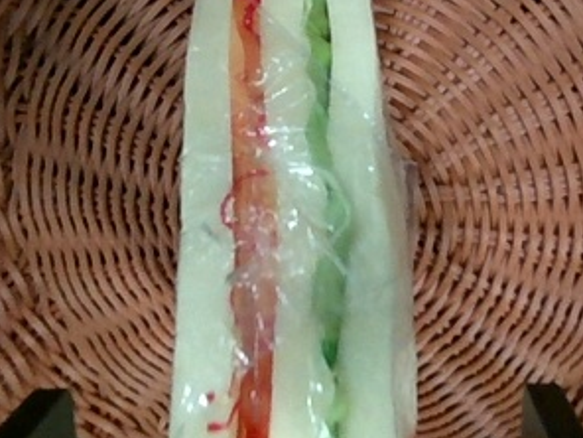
Operator: How far back from the lens is the point at (x=522, y=265)?
Robot: About 24.1 cm.
Operator: From where this photo was taken, how far away is the sandwich at (x=286, y=257)? If something is missing from the image, reply missing.
Robot: About 16.9 cm.
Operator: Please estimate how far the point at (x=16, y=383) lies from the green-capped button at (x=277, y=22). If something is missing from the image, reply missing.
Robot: missing
